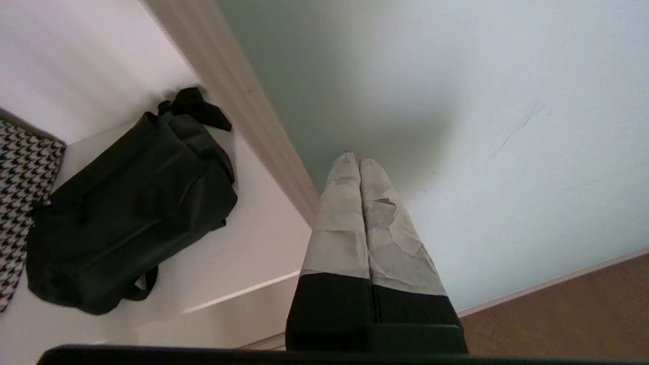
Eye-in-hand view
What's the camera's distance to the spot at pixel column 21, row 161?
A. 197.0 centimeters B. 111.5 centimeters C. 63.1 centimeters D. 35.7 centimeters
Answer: C. 63.1 centimeters
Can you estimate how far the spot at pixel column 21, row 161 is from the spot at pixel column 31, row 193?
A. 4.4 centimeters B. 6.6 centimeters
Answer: B. 6.6 centimeters
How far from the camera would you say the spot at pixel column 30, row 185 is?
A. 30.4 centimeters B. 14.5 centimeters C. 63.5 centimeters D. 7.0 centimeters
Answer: C. 63.5 centimeters
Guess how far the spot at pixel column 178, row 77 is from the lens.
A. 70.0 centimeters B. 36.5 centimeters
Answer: A. 70.0 centimeters
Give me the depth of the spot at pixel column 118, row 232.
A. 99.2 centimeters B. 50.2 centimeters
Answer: B. 50.2 centimeters
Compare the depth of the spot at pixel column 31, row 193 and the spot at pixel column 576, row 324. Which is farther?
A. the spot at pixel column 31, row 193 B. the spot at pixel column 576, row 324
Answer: B. the spot at pixel column 576, row 324
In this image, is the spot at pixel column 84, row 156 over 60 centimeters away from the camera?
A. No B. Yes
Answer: B. Yes
